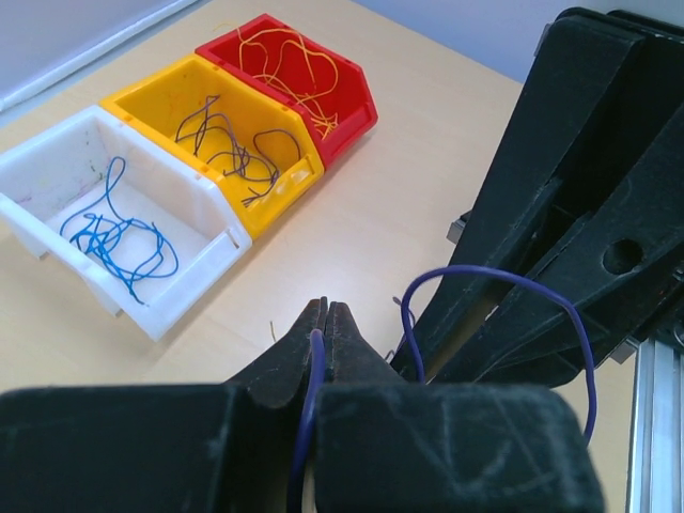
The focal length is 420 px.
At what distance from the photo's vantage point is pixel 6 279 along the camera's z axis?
1.152 feet

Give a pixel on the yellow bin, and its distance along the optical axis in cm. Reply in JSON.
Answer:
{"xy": [283, 182], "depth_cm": 40.9}

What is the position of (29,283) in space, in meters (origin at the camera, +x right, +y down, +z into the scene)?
(-0.269, 0.018, 0.353)

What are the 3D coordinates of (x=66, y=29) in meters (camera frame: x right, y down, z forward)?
(-0.325, -0.272, 0.484)

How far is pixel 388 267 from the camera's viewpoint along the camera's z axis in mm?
438

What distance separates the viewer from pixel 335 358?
0.091 meters

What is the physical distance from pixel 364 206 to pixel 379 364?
39.7 centimetres

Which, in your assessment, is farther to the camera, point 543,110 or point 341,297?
point 341,297

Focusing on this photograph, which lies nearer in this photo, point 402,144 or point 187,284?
point 187,284

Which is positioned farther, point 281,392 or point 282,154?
point 282,154

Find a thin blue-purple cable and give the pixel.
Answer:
(312, 376)

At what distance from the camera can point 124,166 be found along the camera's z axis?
39.6cm

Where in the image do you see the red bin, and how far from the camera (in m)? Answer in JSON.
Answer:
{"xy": [353, 107], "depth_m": 0.510}

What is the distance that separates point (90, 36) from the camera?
1.686 feet

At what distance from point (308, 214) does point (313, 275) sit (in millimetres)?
75

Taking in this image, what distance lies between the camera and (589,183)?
0.123 metres

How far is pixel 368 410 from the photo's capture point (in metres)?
0.033

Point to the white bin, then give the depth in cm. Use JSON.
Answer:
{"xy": [219, 229], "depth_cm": 37.9}

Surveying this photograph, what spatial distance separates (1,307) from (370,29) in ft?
2.039

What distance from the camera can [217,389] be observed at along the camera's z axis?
0.117 feet

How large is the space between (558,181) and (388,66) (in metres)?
0.584
